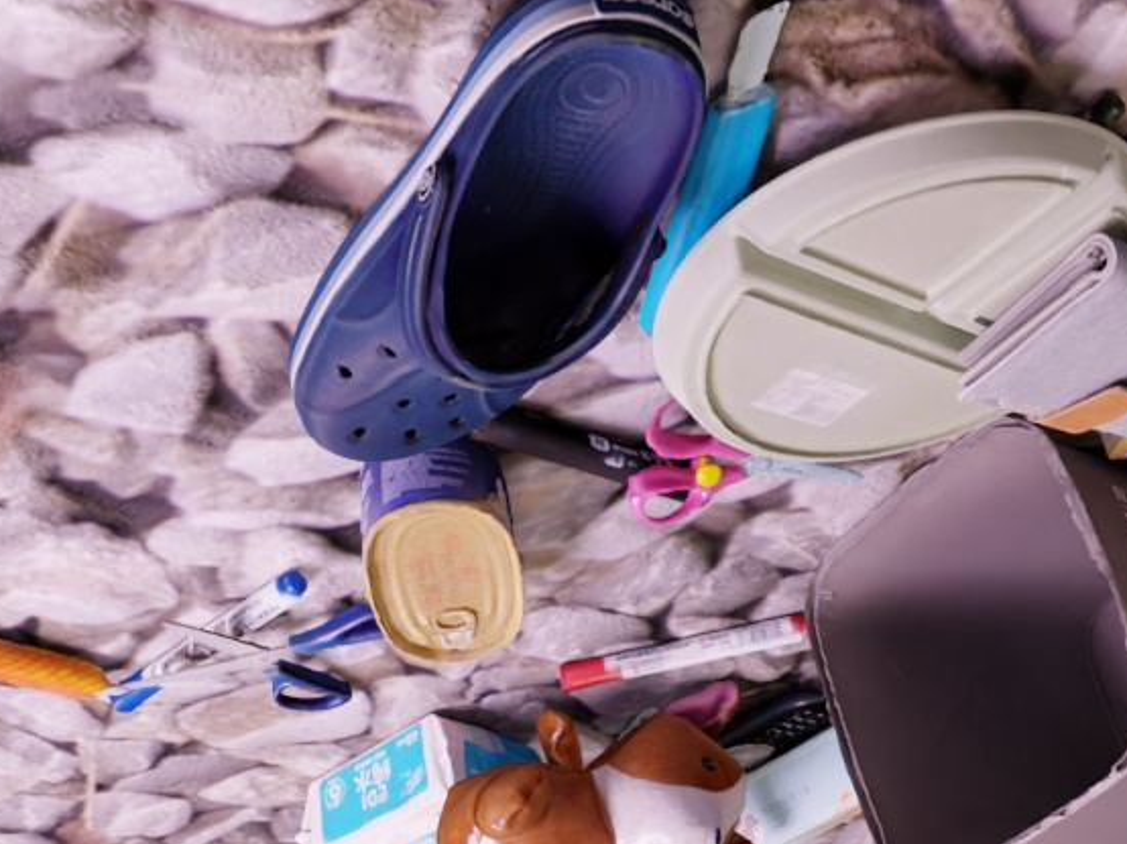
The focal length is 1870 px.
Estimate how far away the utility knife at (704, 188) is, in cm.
75.0
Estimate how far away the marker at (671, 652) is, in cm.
106.9
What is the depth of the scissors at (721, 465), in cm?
90.7
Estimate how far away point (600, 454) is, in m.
0.88
